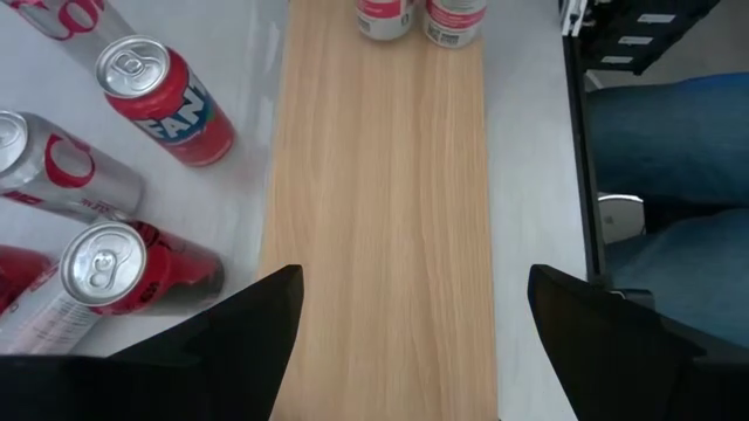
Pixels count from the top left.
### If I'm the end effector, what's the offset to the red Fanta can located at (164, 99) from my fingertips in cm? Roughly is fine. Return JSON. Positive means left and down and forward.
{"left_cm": 17, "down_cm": -4, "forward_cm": 20}

